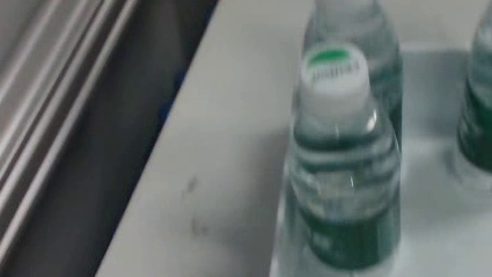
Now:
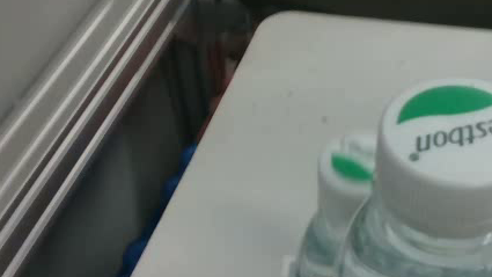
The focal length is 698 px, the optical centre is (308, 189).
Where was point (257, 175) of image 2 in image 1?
out of view
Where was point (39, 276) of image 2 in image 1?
[108, 97]
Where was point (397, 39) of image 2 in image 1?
out of view
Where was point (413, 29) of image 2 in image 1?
out of view
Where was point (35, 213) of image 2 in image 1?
[101, 40]
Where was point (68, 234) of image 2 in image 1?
[127, 63]
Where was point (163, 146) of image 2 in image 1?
out of view
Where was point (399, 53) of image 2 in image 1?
out of view
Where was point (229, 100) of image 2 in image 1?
out of view
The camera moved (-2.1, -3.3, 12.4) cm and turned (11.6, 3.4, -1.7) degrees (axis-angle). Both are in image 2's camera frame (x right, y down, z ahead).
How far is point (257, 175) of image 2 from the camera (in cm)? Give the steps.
Same point in image 1: out of view, so can't triangulate
Depth ≈ 51.2 cm
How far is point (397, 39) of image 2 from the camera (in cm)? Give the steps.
Same point in image 1: out of view, so can't triangulate
Depth ≈ 61.4 cm
